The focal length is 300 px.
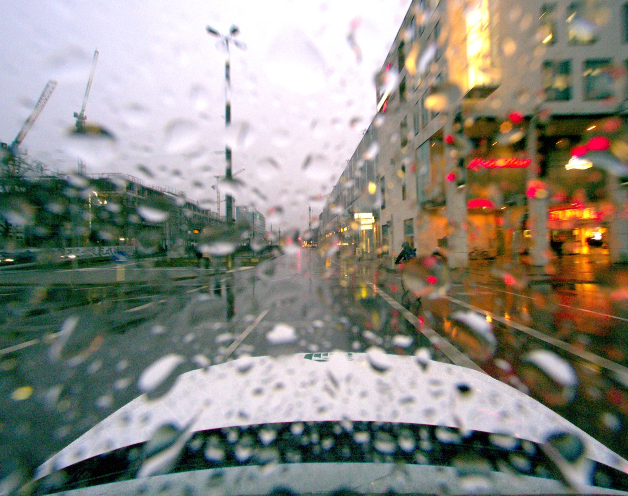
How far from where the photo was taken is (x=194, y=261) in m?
25.7

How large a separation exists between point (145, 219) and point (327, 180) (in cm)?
1940

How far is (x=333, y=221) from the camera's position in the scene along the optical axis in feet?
98.8

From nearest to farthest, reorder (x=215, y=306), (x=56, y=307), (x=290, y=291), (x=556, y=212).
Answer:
(x=290, y=291), (x=56, y=307), (x=215, y=306), (x=556, y=212)

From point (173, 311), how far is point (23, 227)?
88336 mm

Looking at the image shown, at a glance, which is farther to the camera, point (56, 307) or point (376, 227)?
point (376, 227)

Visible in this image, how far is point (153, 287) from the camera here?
1314 cm

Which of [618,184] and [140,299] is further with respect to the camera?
[618,184]

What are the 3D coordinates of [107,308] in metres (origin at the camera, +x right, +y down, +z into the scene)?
(-8.32, 2.40, 12.44)

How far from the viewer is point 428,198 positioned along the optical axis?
71.9ft

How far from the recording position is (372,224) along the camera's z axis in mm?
29691

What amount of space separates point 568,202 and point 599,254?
6851mm

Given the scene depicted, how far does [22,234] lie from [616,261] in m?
105

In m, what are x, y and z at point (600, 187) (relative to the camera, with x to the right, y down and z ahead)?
(21.01, -4.37, 20.93)

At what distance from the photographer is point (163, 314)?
519 inches

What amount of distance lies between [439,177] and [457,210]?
168 inches

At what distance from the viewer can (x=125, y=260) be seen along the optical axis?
1278 centimetres

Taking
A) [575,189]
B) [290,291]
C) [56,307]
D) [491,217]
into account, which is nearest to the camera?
[290,291]

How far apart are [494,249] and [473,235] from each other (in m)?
2.58

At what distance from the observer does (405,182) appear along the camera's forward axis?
2624cm

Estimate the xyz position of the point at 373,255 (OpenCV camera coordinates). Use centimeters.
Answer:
(599, 72, 2986)

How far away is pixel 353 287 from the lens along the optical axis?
30133 mm

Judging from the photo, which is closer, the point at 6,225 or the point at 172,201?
the point at 172,201
